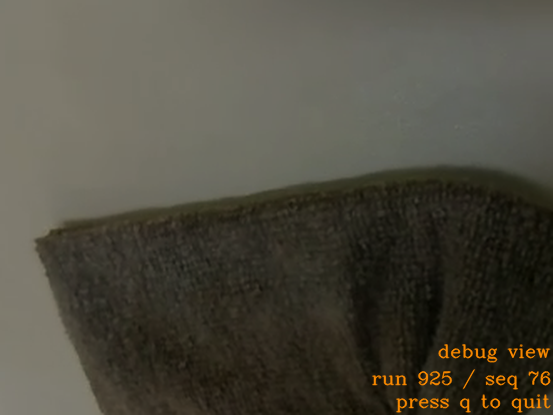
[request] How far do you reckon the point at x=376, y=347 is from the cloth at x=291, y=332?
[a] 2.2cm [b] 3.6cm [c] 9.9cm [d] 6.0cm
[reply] a
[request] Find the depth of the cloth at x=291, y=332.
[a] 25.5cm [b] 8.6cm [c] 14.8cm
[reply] c
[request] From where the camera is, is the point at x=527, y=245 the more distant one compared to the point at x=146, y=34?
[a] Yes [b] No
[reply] b
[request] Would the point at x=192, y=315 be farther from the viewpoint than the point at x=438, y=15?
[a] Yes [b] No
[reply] a
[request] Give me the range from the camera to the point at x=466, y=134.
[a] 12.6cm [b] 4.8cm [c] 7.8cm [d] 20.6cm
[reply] a
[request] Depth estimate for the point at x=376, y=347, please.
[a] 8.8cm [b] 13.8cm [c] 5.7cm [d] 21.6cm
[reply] b
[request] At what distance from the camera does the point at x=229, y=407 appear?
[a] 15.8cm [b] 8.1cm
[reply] a
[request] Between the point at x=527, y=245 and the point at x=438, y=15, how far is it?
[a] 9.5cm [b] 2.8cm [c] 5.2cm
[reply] c
